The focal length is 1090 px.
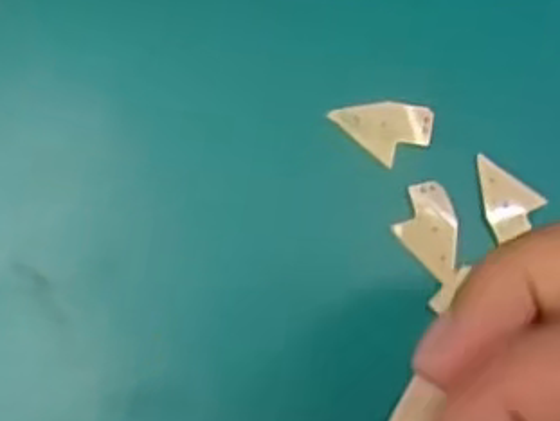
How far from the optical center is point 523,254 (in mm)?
189

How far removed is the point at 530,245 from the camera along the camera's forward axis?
189 millimetres

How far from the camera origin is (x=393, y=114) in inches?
11.04

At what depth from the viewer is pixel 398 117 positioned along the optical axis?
28.0cm

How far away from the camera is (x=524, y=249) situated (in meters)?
0.189

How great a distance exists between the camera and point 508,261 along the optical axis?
0.189 m

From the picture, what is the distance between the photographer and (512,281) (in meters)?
0.188
